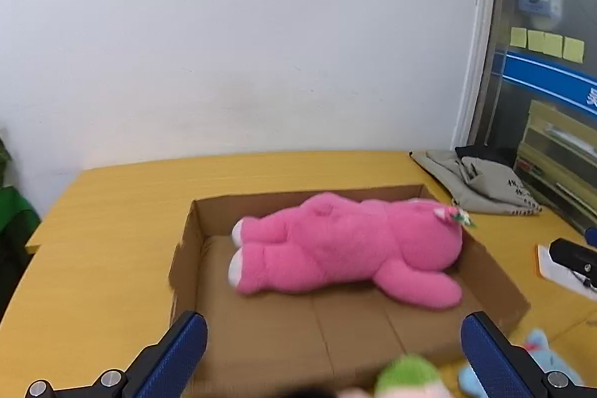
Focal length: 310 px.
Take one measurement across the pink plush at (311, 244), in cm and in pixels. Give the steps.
True size ≈ 35.7 cm
Endpoints: (233, 239), (458, 256)
Apparent size = √((458 − 233)² + (256 − 239)²) = 226 px
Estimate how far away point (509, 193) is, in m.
0.768
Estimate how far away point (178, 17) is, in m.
0.606
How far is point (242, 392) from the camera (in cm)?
23.6
